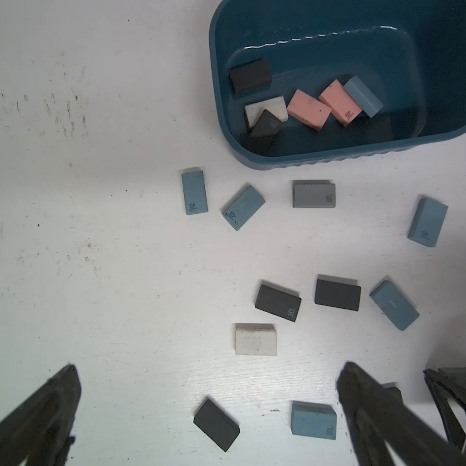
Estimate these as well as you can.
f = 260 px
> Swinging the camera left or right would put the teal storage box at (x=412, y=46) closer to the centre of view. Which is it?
Right.
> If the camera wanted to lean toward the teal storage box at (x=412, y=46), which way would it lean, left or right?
Right.
